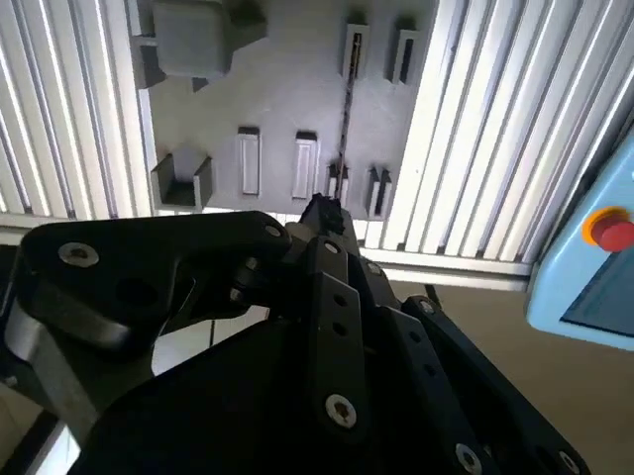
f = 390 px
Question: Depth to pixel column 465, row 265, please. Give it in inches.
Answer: 15.4 in

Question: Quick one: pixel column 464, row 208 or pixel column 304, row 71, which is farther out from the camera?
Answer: pixel column 464, row 208

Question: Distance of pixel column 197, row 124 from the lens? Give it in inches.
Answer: 12.4 in

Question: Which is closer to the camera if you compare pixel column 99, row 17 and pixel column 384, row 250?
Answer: pixel column 99, row 17

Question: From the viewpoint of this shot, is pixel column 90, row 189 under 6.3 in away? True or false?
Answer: false

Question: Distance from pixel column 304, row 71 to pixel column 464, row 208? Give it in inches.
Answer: 7.3 in

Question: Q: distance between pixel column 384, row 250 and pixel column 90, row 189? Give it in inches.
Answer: 11.0 in

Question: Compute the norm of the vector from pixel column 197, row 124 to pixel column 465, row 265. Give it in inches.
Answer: 11.2 in

